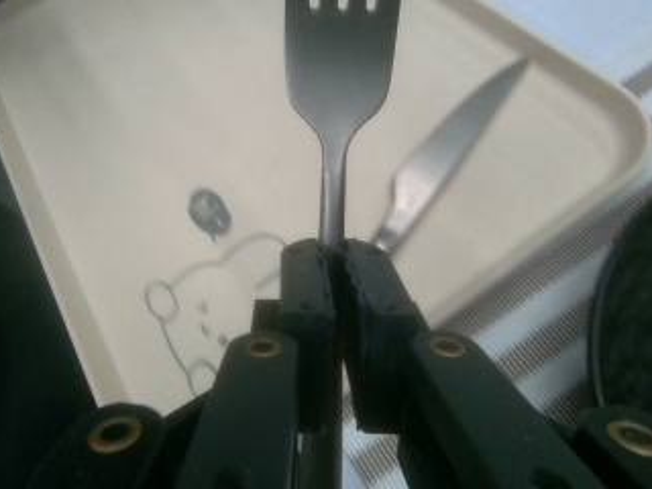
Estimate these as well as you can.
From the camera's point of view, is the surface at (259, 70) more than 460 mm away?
no

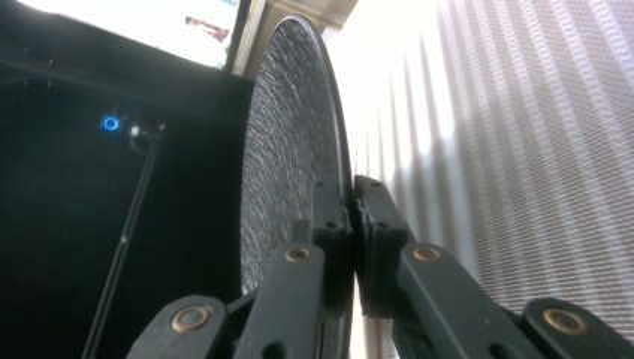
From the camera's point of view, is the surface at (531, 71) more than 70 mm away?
yes

